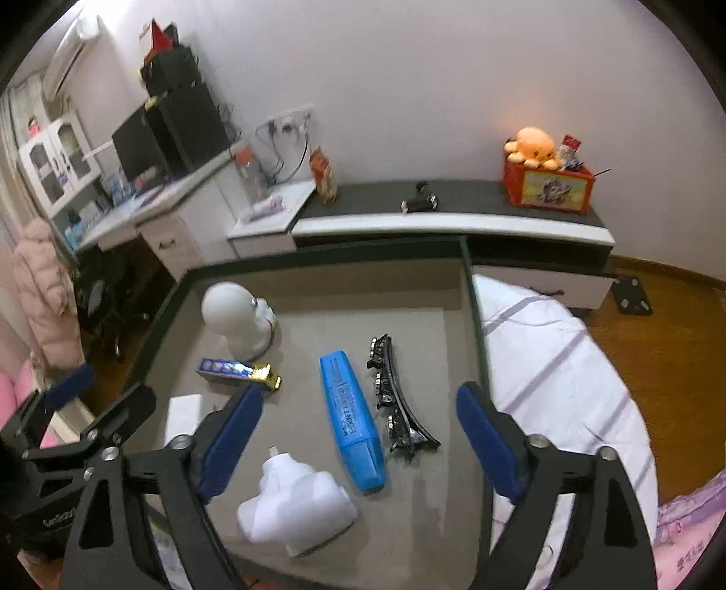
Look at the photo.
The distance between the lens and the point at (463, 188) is 0.94 m.
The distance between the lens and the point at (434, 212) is 0.87 m.
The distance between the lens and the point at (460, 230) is 0.79 m.
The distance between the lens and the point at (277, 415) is 0.20 m.
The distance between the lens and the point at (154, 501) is 0.15 m.
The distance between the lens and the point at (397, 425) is 0.16 m.
